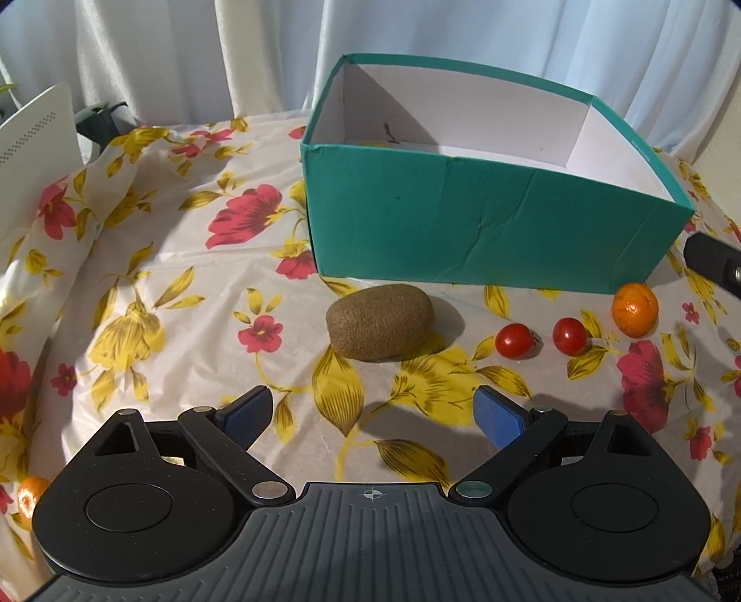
Q: Which way would a fan aimed from the small orange at (634, 304) at the kiwi push the air, right or left as seen by the camera?
(A) right
(B) left
A: B
Q: If the kiwi is pushed straight away from the small orange at (634, 304), which way does the kiwi slide in the image, left or right?
(A) right
(B) left
A: B
